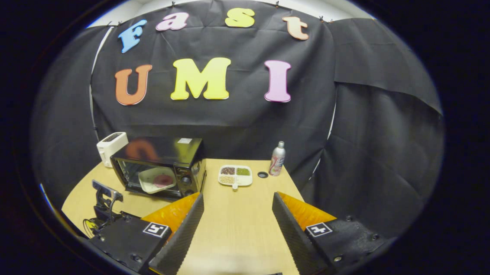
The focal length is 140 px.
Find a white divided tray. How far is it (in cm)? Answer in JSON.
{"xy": [241, 180], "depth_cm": 60.6}
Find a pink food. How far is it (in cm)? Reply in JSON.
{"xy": [163, 180], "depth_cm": 46.9}
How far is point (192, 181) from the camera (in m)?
0.407
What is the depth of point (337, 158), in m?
0.731
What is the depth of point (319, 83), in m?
0.695
